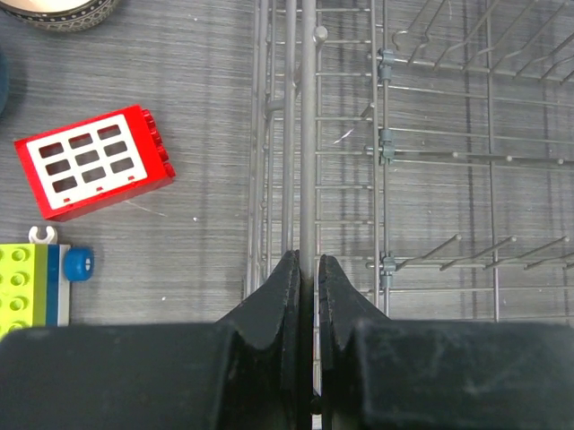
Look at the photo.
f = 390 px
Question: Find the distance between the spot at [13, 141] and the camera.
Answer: 336 millimeters

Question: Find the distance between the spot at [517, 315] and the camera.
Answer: 376 millimeters

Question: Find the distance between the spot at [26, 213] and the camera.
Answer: 332 millimeters

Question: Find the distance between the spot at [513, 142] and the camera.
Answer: 395 millimeters

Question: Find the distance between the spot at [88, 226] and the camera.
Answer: 337 millimeters

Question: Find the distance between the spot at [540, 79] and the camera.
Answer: 406 millimeters

